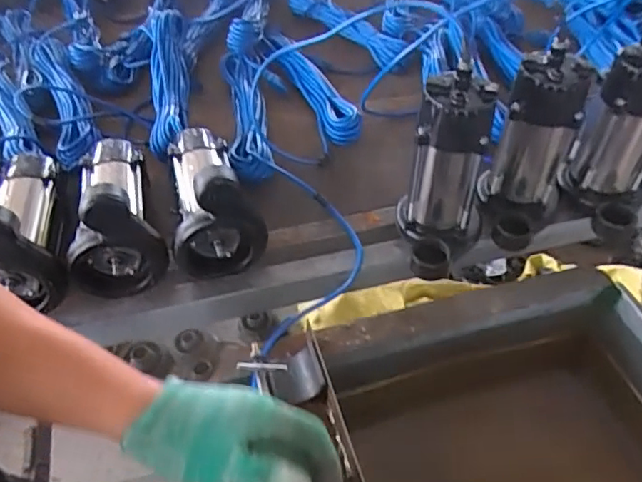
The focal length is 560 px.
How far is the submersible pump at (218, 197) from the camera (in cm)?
78.6
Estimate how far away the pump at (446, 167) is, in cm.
72.0
